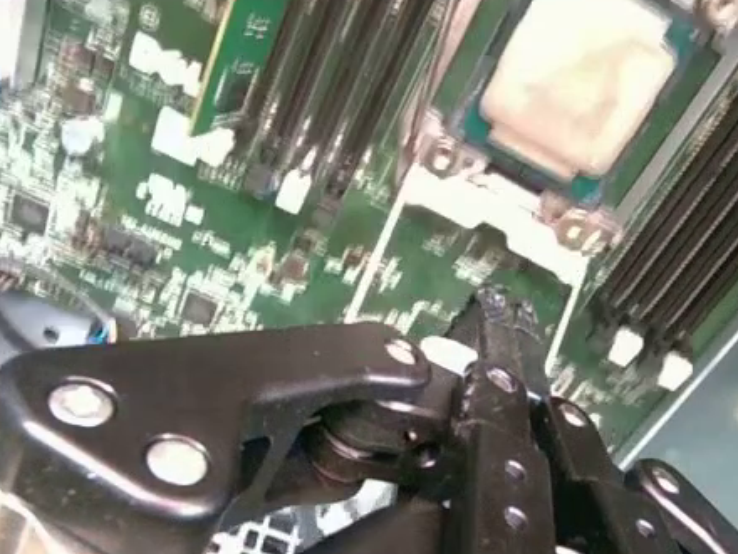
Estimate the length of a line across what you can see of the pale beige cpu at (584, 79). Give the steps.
Actual size ≈ 4.3 cm
Edge pixels: (510, 35), (644, 115)
Apparent size = √((644 - 510)² + (115 - 35)²) = 156 px
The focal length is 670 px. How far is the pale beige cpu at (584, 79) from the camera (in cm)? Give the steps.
Distance = focal length × actual size / apparent size = 670 × 4.3 / 156 = 18.5 cm
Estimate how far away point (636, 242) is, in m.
0.21
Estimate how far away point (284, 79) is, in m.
0.18
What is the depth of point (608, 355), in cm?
23.7
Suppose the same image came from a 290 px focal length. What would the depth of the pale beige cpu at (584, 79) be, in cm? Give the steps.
Distance = focal length × actual size / apparent size = 290 × 4.3 / 156 = 8.0 cm
